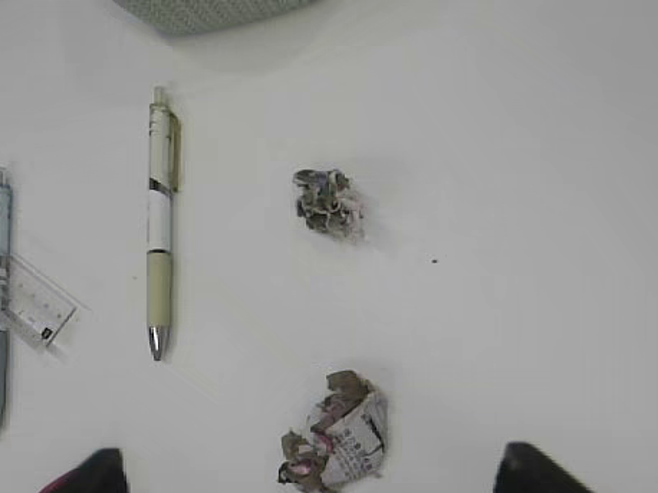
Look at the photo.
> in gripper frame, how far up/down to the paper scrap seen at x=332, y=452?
down by 10.0 centimetres
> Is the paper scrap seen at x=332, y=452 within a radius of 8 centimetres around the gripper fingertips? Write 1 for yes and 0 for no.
0
